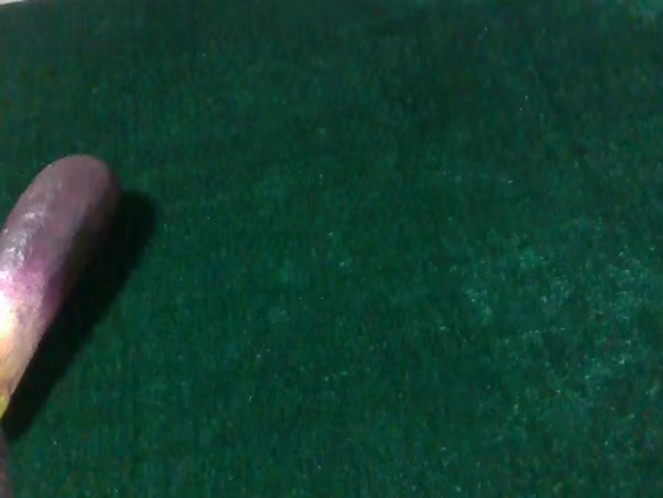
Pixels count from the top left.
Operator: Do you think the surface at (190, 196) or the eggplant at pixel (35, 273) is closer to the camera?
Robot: The eggplant at pixel (35, 273).
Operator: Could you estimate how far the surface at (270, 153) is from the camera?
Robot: About 527 millimetres.
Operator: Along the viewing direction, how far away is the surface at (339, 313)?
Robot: About 450 millimetres.
